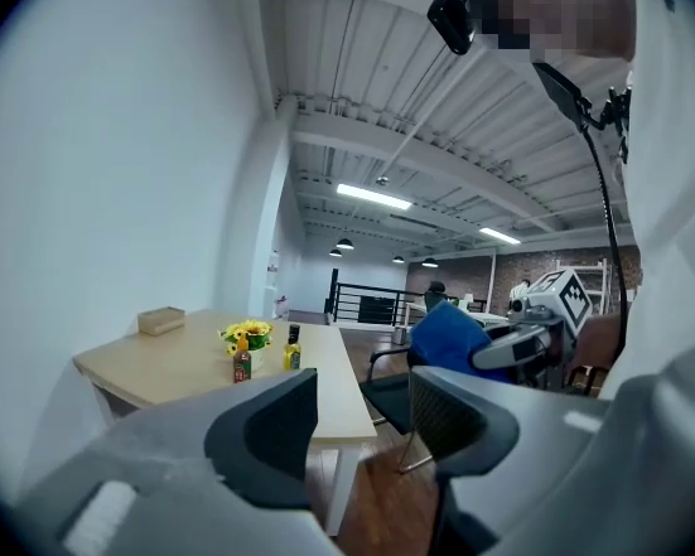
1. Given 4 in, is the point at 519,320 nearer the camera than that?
nope
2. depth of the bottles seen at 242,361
approx. 19.3 in
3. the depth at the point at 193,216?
approx. 37.9 in
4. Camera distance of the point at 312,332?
approx. 47.3 in
